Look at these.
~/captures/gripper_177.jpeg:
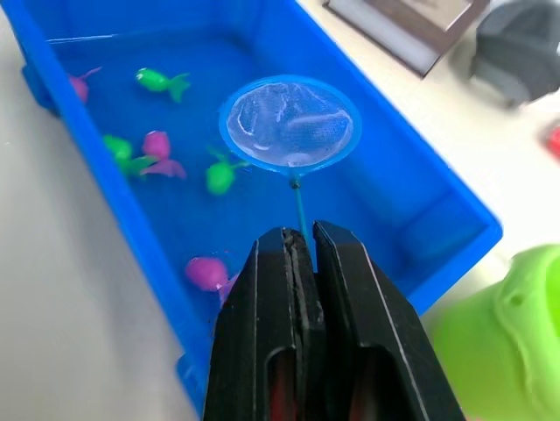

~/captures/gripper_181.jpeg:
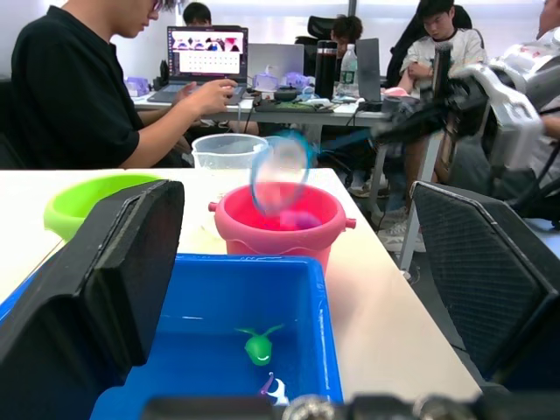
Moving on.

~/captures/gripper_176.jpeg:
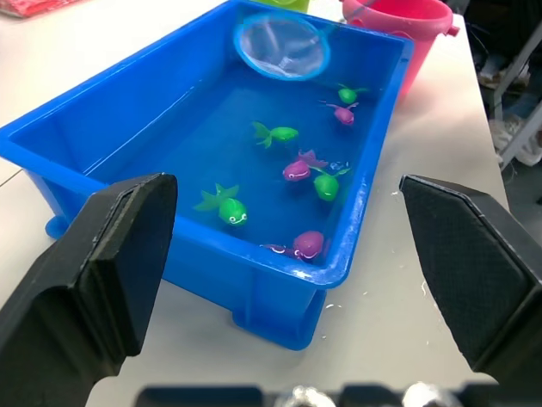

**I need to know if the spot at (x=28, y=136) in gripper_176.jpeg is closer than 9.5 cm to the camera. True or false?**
False.

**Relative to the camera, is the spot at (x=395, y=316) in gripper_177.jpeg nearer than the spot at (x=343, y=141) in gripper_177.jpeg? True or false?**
True.

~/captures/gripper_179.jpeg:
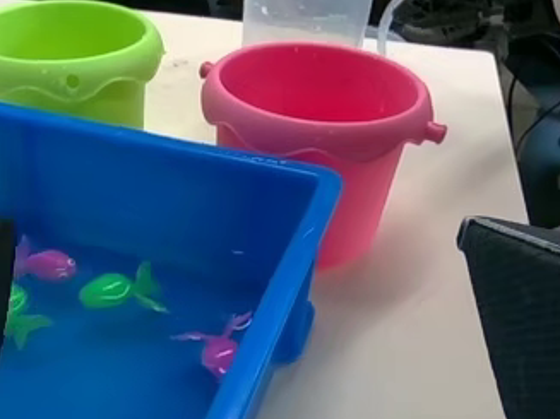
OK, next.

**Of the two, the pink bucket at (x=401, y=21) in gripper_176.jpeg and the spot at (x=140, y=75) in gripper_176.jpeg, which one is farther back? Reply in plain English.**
Of the pink bucket at (x=401, y=21) in gripper_176.jpeg and the spot at (x=140, y=75) in gripper_176.jpeg, the more remote from the camera is the pink bucket at (x=401, y=21) in gripper_176.jpeg.

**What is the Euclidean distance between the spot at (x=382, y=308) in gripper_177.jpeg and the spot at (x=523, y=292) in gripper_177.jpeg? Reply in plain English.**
Straight-line distance, the spot at (x=382, y=308) in gripper_177.jpeg to the spot at (x=523, y=292) in gripper_177.jpeg: 14.7 cm.

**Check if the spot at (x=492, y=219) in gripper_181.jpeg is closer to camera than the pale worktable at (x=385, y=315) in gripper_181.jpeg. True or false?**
True.

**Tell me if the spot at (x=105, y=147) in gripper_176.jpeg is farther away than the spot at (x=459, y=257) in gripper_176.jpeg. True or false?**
True.

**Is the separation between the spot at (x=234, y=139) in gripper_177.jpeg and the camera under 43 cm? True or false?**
True.

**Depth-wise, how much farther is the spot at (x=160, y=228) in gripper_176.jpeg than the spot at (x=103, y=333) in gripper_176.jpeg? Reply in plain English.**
From the viewpoint, the spot at (x=160, y=228) in gripper_176.jpeg is farther than the spot at (x=103, y=333) in gripper_176.jpeg by approximately 2.1 cm.

